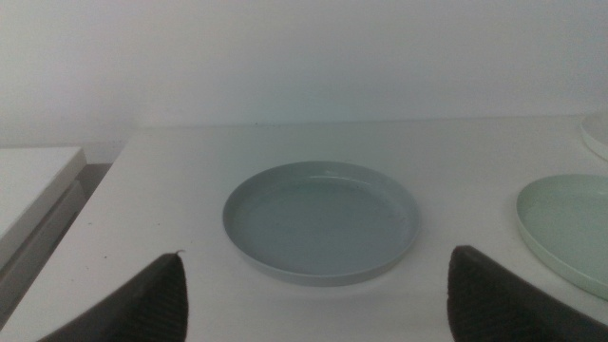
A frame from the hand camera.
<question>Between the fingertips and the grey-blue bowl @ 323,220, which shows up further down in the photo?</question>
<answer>The fingertips.</answer>
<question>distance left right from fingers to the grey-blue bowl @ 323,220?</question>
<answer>16 mm to the right.</answer>
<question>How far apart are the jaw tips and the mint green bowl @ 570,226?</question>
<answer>About 380 mm.</answer>
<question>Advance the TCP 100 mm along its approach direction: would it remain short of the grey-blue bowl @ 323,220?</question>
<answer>Yes.</answer>
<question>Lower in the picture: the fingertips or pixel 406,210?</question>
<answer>The fingertips.</answer>
